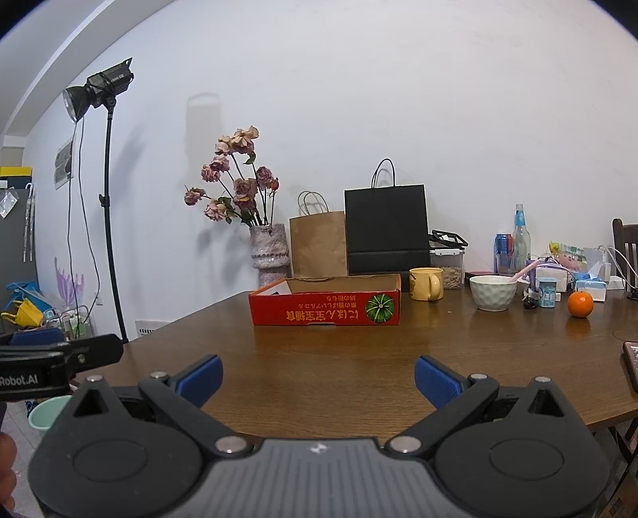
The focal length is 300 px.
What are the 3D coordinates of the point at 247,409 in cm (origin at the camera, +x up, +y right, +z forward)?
(-14.4, -8.7, 32.2)

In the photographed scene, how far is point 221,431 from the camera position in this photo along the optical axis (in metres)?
0.060

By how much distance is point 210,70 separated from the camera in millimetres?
1019

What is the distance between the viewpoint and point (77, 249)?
4.871 ft

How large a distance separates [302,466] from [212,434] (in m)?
0.023

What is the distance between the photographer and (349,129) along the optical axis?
3.057ft

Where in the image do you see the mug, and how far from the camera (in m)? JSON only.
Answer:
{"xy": [426, 284], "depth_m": 0.732}

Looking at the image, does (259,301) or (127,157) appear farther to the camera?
(127,157)

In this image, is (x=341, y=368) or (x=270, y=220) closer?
(x=341, y=368)

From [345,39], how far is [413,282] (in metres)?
0.965

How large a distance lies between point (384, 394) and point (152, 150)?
4.828 feet

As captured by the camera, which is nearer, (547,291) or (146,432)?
(146,432)

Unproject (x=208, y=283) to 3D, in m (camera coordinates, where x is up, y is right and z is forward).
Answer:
(0.015, -0.481, 1.213)

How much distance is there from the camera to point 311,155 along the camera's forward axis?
0.988m

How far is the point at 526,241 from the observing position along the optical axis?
31.11 inches

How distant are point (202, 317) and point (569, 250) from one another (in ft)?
3.867

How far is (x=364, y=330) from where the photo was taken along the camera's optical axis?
56.3 cm

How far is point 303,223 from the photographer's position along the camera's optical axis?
1002 mm
